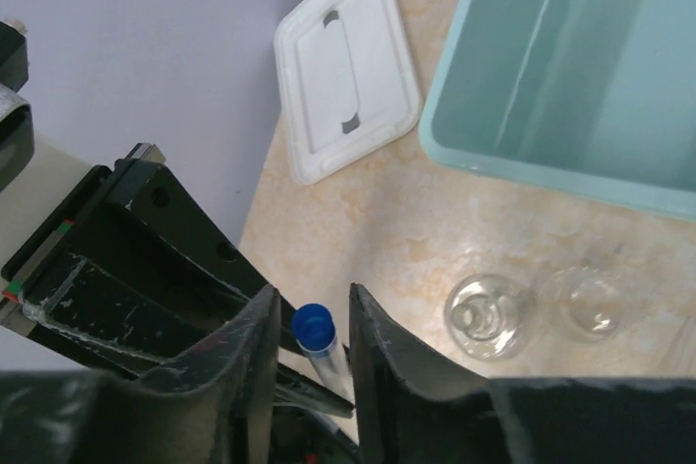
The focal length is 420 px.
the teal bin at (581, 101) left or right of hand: right
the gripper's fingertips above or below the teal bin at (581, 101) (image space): below
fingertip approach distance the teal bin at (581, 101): 253 millimetres
